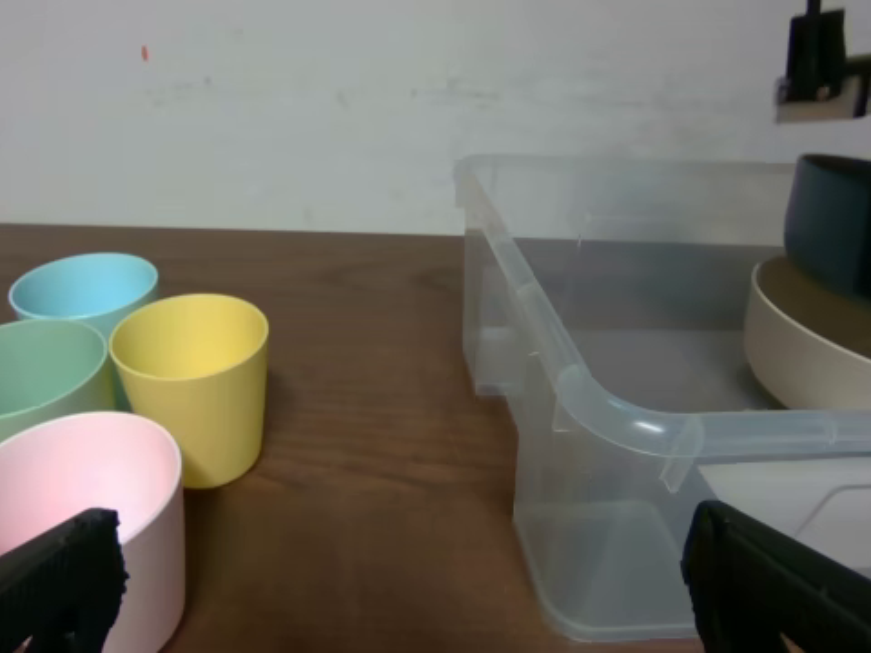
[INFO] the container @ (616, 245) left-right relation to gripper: Right.
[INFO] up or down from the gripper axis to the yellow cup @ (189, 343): Down.
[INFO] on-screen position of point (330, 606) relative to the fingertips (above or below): Below.
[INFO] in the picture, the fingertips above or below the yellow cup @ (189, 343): Below.
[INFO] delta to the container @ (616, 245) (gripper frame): Right 157 mm / down 58 mm / forward 326 mm.
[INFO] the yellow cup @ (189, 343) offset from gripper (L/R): Left 114 mm.
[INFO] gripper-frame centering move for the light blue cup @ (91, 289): Left 184 mm / down 65 mm.
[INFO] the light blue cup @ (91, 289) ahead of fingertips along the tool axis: 262 mm.
